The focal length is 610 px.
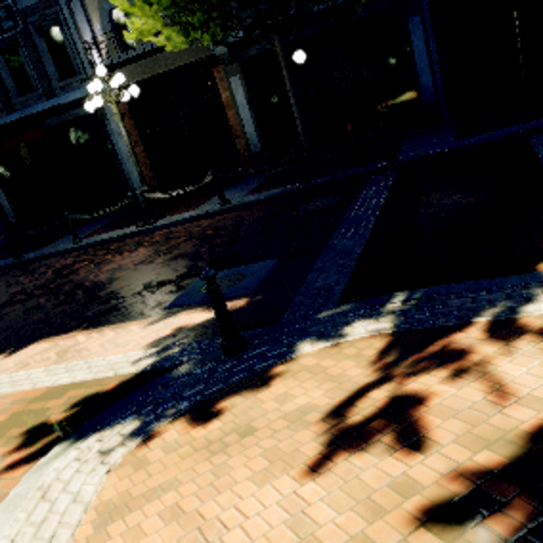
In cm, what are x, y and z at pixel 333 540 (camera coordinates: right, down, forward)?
(32, 139, 297)

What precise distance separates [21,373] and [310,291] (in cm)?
377

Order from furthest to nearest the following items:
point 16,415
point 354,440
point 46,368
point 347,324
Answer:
1. point 46,368
2. point 16,415
3. point 347,324
4. point 354,440

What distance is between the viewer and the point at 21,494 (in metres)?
4.57

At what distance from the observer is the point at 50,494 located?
4465mm

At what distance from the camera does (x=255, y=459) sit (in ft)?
13.0

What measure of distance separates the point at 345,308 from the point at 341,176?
7622 mm

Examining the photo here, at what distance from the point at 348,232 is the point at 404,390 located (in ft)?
17.6

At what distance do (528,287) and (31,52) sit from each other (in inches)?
722

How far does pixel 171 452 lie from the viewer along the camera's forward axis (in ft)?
15.1

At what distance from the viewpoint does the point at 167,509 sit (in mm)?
3732

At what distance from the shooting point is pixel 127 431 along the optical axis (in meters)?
5.12

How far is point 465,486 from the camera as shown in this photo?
307cm

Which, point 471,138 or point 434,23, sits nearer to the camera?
point 471,138

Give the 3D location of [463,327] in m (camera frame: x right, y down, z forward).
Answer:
(1.56, 0.48, 4.93)

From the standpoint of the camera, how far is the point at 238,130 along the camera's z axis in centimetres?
1850

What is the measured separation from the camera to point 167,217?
15893mm

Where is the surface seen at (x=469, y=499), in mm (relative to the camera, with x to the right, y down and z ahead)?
(1010, 1173, 2970)

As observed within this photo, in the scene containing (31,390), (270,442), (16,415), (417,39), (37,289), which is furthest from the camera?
(417,39)

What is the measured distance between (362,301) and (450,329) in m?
1.44

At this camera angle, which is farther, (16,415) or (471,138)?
(471,138)

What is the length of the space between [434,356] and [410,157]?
30.1 feet

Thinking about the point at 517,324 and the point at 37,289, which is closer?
the point at 517,324
